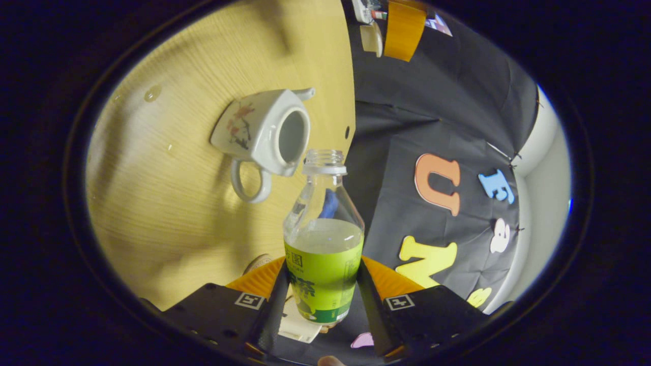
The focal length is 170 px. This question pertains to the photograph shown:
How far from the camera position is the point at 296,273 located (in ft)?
0.32

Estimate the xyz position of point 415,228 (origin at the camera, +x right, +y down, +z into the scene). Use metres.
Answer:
(0.370, 0.197, 0.591)

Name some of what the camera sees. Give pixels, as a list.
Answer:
- teapot (262, 134)
- water bottle (323, 244)
- table (168, 229)

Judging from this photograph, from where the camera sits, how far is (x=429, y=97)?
65.3 cm

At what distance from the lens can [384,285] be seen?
0.08 m

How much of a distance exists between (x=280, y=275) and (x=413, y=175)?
2.462ft

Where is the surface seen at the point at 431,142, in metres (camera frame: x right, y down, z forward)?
(0.599, -0.296, 0.764)

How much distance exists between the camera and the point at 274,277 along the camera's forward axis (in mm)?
93

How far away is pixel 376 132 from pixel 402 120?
0.24m

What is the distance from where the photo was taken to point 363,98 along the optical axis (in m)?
0.85

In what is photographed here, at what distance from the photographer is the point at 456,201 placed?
0.64 meters

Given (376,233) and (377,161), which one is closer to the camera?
(376,233)

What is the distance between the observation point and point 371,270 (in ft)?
0.34

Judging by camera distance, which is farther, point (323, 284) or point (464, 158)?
point (464, 158)

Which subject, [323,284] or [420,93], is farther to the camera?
[420,93]

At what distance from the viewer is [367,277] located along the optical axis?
9.7cm

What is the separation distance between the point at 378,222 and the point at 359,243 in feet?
1.80

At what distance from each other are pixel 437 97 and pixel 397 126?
13.38 inches
